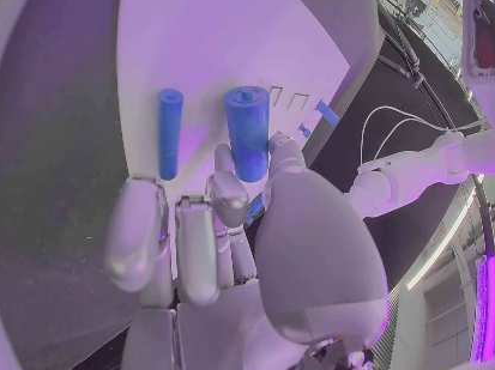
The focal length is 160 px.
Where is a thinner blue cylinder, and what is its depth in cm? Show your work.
Position in the image: (170, 132)
Edges: (170, 89), (170, 180)
Size in the image = 180 − 89 = 91 px
Real size ≈ 4.9 cm
Depth = focal length × real size ÷ size in the image = 160 × 4.9 ÷ 91 = 8.6 cm
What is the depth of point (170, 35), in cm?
6.0
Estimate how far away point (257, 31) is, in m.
0.096
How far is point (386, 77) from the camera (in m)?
0.520
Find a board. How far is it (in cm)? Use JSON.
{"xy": [207, 34], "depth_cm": 7.4}
